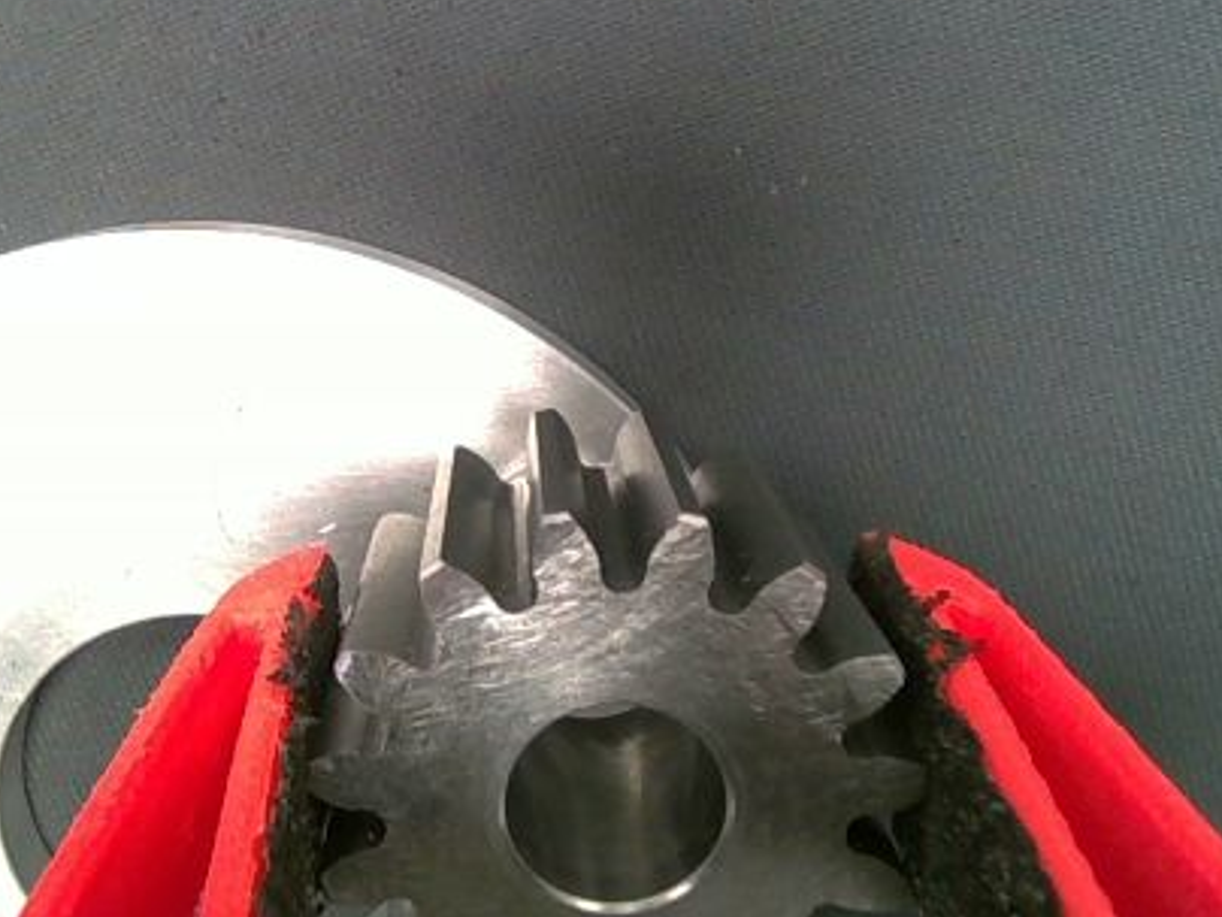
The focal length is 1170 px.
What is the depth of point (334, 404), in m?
0.129
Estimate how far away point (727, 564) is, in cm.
8.0
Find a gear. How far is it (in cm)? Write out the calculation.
Location: (609, 676)
Opposite edges: (331, 714), (872, 714)
Size in the image = 872 - 331 = 541 px
Physical size ≈ 3.6 cm
Depth = focal length · physical size / size in the image = 1170 · 3.6 / 541 = 7.8 cm
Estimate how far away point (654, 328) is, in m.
0.133
